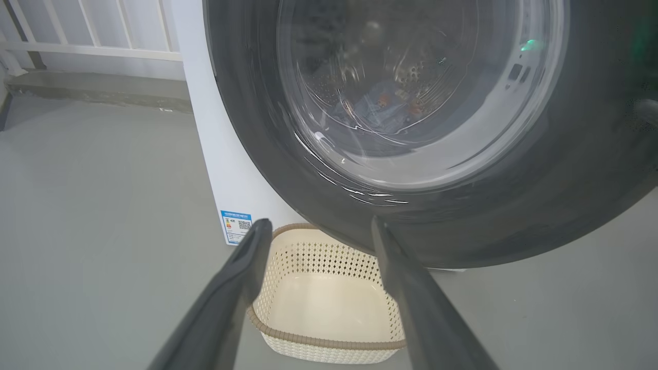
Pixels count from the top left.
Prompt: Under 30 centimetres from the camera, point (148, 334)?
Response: no

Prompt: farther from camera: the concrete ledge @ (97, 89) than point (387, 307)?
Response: yes

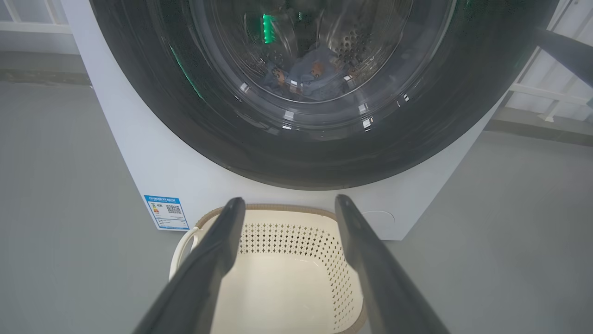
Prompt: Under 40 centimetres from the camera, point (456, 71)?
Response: yes

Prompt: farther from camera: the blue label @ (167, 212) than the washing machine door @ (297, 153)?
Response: yes

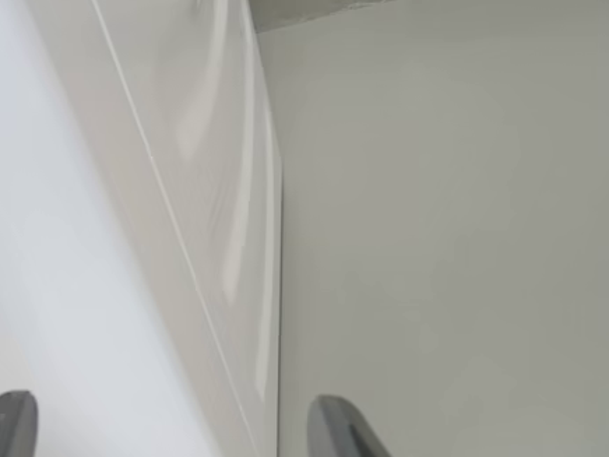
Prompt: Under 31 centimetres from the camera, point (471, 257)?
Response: no

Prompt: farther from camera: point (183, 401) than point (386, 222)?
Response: no

